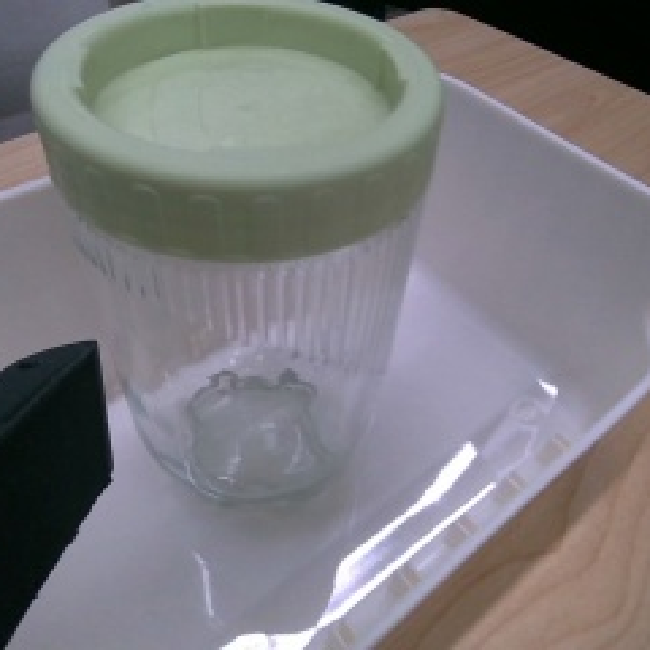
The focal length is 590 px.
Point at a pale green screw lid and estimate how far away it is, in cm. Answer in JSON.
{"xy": [269, 185], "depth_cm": 9.1}
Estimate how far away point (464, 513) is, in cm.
20.3
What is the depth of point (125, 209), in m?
0.096
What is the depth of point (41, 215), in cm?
16.9
